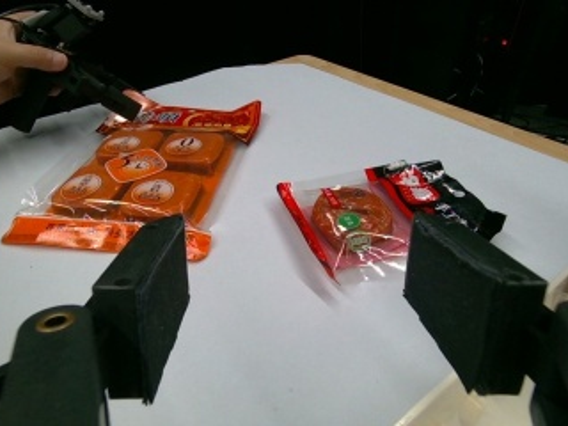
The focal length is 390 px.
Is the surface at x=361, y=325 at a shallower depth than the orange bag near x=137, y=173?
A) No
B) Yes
B
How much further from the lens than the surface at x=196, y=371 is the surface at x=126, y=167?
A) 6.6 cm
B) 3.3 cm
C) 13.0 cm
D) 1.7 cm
C
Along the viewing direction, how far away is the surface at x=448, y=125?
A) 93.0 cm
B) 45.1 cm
B
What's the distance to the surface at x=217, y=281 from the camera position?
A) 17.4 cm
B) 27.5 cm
B
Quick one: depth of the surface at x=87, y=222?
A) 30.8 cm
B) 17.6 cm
A
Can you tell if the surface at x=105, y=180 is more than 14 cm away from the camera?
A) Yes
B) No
A
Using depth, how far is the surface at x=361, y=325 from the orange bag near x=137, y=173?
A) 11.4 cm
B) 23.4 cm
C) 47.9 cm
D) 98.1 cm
B
